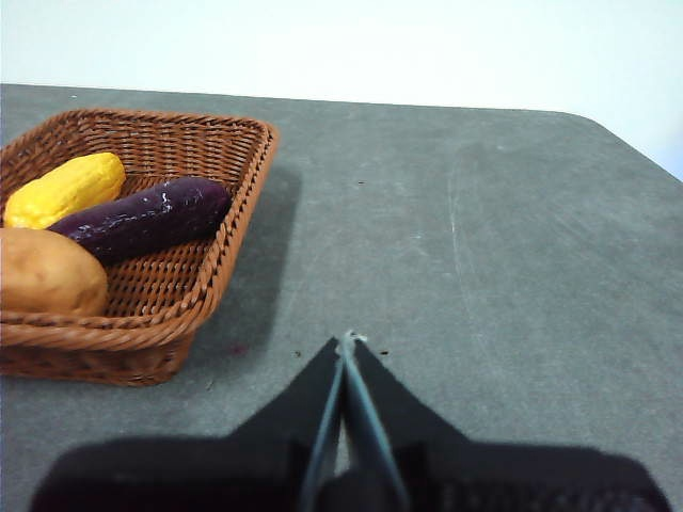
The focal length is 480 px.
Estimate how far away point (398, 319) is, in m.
0.321
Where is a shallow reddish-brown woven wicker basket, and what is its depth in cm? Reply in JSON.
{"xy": [164, 292], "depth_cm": 31.0}
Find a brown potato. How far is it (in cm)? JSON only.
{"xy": [50, 274], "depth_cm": 23.9}
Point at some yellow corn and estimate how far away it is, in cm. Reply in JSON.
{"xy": [86, 181], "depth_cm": 35.1}
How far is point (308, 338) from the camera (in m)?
0.300
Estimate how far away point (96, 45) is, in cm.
65.3
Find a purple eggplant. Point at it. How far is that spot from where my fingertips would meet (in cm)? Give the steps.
Where the fingertips would meet: at (353, 370), depth ≈ 12.3 cm
Purple eggplant: at (181, 210), depth ≈ 33.1 cm
Ahead = object depth − fingertip depth = 33.1 − 12.3 = 20.8 cm
Right of the fingertips ≈ -11.6 cm
Down from the fingertips ≈ -6.0 cm
Distance = √(ahead² + right² + down²) = √(20.8² + (-11.6)² + (-6.0)²) = 24.6 cm
